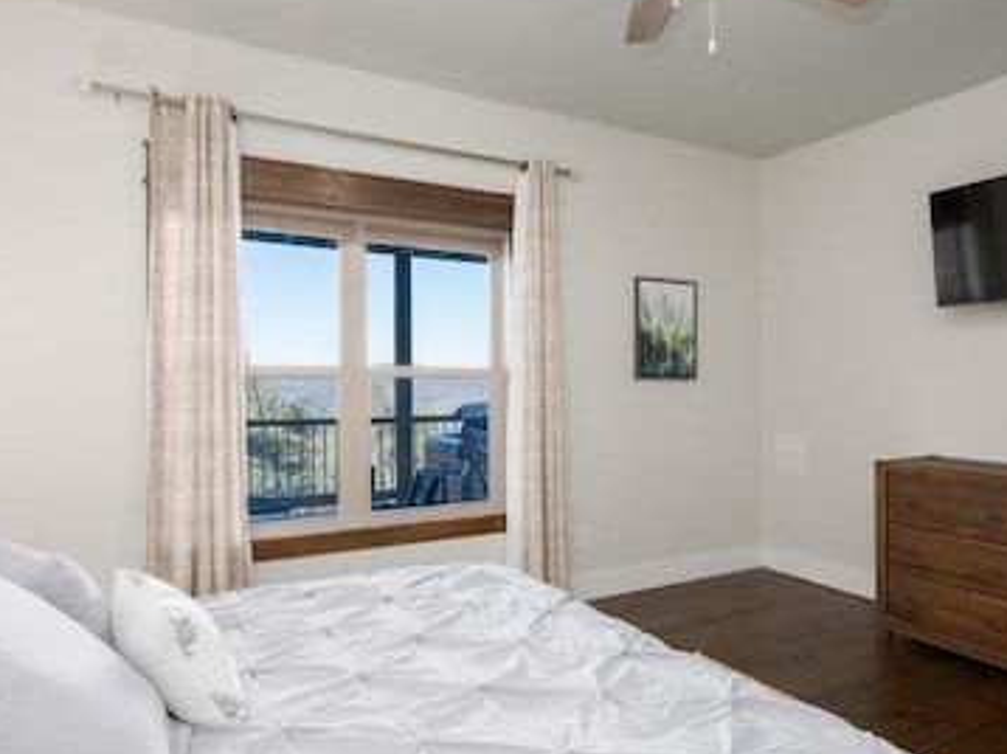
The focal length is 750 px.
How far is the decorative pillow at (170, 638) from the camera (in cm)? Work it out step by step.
Opposite edges: (115, 572), (242, 721)
Actual size ≈ 36.8 cm
Size in the image = √((242 - 115)² + (721 - 572)²) = 196 px
Distance from the camera = focal length × actual size / size in the image = 750 × 36.8 / 196 = 140.8 cm
